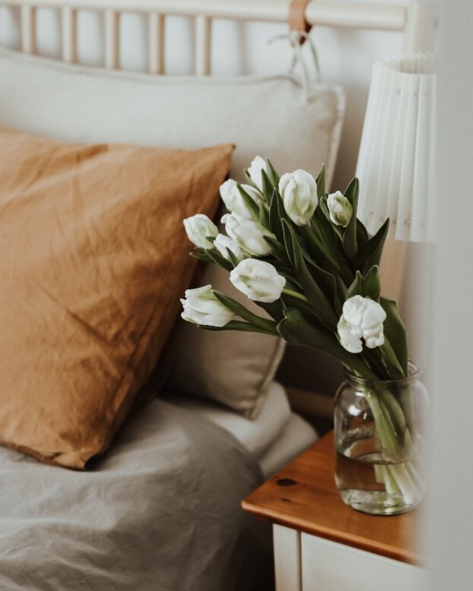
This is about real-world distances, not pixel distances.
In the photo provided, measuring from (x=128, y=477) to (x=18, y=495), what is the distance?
0.14 m

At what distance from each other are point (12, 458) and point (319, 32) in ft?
2.79

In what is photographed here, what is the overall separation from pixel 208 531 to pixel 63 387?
269mm

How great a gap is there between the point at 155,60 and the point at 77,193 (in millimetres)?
410

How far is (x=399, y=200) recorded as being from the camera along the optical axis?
41.7 inches

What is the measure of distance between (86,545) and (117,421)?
218mm

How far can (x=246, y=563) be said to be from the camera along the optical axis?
49.9 inches

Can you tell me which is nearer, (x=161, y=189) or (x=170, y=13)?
(x=161, y=189)

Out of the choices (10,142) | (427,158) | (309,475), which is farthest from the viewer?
(10,142)

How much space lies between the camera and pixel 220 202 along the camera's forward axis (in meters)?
1.34

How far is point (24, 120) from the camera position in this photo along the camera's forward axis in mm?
1609

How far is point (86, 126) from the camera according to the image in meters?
1.52

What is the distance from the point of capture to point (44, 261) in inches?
50.2

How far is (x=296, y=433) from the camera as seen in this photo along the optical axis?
1.46 metres

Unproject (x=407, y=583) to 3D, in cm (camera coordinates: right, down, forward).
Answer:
(20, 33, 107)

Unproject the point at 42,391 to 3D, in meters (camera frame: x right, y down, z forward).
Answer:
(-0.26, 0.13, 1.21)

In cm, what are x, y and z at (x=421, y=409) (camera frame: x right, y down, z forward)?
(21, 13, 105)

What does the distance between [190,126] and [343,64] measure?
30cm

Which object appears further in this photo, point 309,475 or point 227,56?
point 227,56

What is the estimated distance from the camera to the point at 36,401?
3.97 feet

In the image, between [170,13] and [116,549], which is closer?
[116,549]

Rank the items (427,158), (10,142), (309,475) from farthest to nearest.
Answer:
(10,142) > (309,475) > (427,158)

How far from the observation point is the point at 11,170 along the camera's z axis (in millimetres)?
1388
